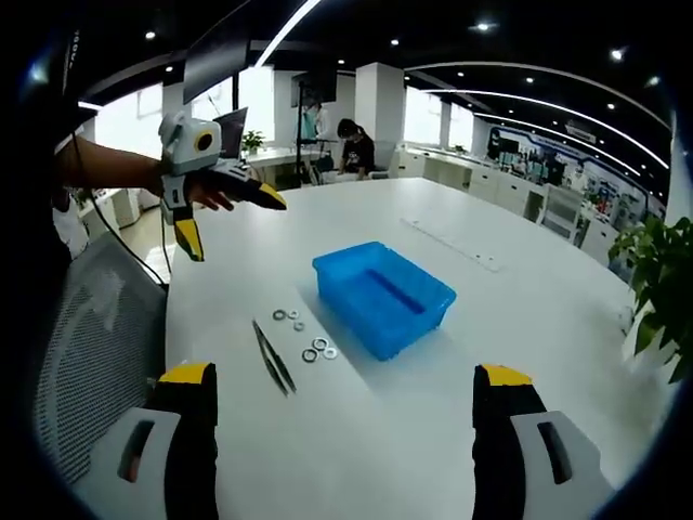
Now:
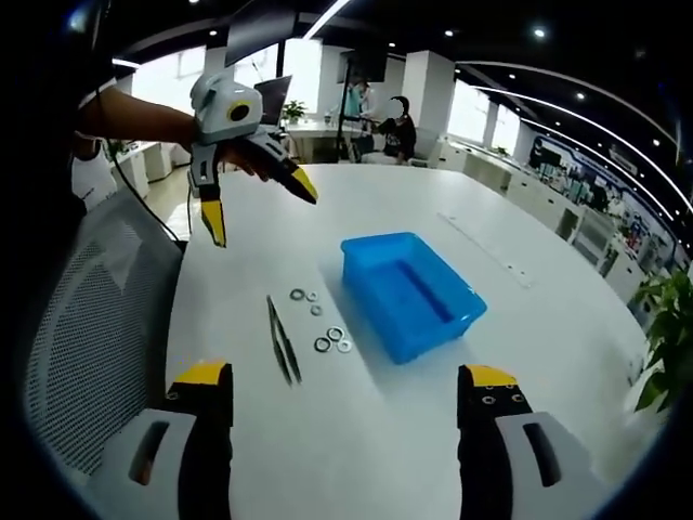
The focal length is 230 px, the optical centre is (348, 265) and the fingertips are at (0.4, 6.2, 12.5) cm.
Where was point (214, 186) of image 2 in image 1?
[187, 208]
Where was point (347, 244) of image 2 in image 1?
[318, 261]
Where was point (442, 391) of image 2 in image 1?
[428, 380]
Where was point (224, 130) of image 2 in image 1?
[192, 160]
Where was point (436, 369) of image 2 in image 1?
[420, 360]
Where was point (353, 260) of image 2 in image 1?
[326, 275]
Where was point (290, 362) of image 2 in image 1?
[283, 375]
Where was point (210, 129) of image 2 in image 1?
[180, 160]
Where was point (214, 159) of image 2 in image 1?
[184, 189]
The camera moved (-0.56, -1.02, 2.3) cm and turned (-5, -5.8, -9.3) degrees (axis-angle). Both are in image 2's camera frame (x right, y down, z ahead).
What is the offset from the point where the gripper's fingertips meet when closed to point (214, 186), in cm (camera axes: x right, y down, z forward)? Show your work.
Match in image 1: (187, 208)
Lens distortion: too large to triangulate
Estimated depth ≈ 21.3 cm
Right of the camera ≈ -14.8 cm
Down from the camera ≈ -8.7 cm
Offset = (right, down, depth) - fingertips = (-14.8, -8.7, 21.3) - (0.4, 6.2, 12.5) = (-15.2, -14.9, 8.8) cm
If I closed now, would that point be between the fingertips? no
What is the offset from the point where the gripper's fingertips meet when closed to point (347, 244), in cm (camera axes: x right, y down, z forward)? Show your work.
Match in image 1: (318, 261)
Lens distortion: small
Corrected for the turn = (318, 261) rotated by (5, 5.8, 9.3) degrees = (344, 238)
Shift in y = 238 - 244 = -6 px, too small to triangulate
Estimated depth ≈ 29.6 cm
Right of the camera = (x - centre x) × depth / focal length = (347 - 348) × 29.6 / 230 = -0.1 cm
Down from the camera = (y - centre y) × depth / focal length = (244 - 265) × 29.6 / 230 = -2.7 cm
Offset = (right, down, depth) - fingertips = (-0.1, -2.7, 29.6) - (0.4, 6.2, 12.5) = (-0.5, -8.9, 17.1) cm
If I closed now, would that point be between the fingertips? no
